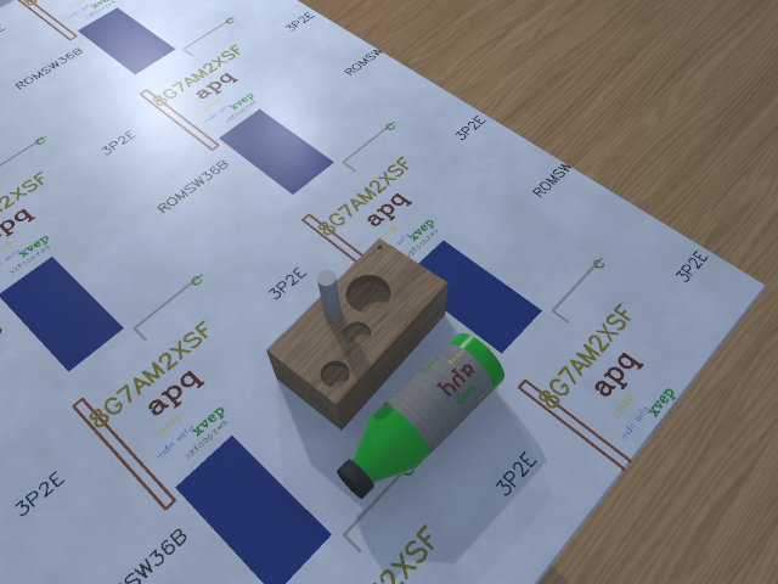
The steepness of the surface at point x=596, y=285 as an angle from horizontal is 0 deg.
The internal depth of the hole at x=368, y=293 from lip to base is 0.014 m.
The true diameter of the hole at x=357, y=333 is 0.023 m.
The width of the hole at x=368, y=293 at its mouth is 0.039 m.
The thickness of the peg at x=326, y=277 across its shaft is 0.015 m.
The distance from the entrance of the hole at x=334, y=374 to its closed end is 0.010 m.
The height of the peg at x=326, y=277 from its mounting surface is 0.055 m.
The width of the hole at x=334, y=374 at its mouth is 0.024 m.
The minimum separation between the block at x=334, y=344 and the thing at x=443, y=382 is 0.020 m.
